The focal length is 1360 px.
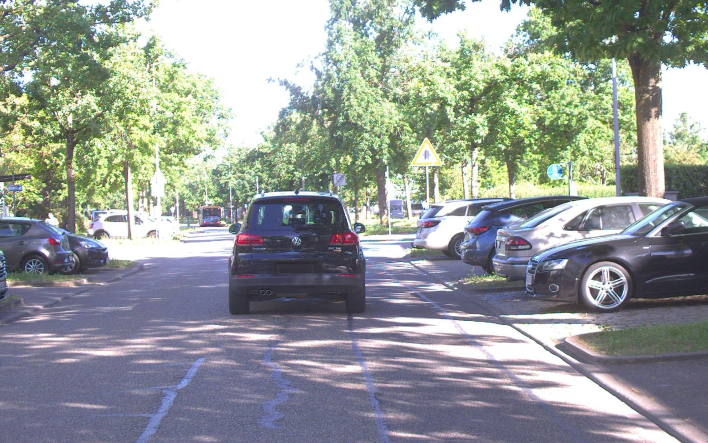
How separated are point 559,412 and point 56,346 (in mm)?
7568

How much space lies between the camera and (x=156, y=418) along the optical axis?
978cm

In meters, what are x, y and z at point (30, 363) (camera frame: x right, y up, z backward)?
(-3.30, -1.44, -13.94)

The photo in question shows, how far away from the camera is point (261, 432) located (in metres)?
9.23

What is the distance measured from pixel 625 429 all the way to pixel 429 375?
121 inches

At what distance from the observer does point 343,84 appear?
63.3 metres

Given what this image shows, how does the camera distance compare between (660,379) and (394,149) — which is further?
(394,149)

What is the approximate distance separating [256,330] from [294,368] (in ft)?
12.1

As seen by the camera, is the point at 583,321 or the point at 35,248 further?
the point at 35,248

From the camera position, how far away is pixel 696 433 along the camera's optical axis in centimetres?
882

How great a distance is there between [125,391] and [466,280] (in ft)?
47.5

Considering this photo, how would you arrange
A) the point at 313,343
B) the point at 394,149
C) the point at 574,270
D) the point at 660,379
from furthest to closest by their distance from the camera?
the point at 394,149, the point at 574,270, the point at 313,343, the point at 660,379

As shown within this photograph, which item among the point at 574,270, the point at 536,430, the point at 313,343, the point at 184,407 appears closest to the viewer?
the point at 536,430

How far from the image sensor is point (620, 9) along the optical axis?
72.6 ft

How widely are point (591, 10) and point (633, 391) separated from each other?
13508mm

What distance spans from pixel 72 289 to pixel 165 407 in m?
17.0

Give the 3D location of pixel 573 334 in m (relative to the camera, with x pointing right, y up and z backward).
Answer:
(2.44, -1.25, -15.11)

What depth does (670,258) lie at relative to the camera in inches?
668

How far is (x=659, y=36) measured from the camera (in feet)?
69.8

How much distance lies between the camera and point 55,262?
31051 mm

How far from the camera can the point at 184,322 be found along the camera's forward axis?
699 inches

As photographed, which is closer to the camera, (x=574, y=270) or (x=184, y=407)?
(x=184, y=407)

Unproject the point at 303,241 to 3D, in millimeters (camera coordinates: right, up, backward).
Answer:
(-649, -249, -17311)
